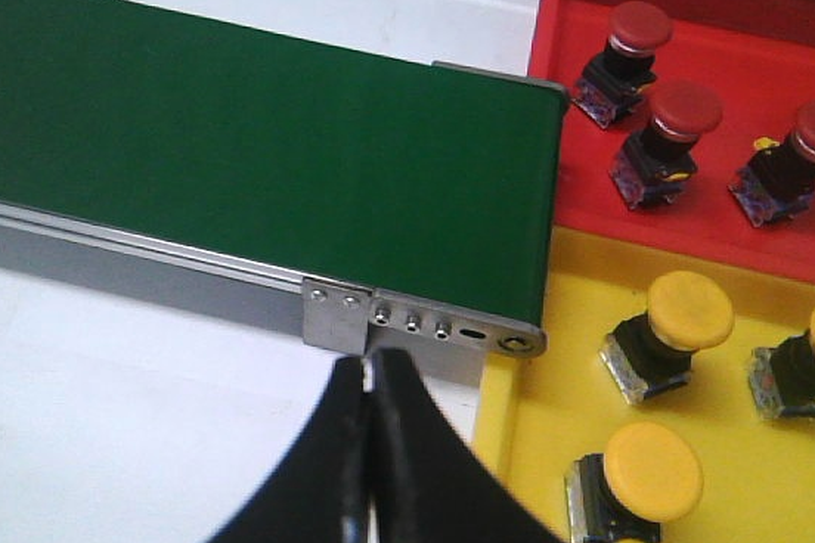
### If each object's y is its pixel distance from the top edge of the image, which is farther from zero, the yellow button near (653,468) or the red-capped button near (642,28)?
The yellow button.

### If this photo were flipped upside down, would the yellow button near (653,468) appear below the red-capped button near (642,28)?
No.

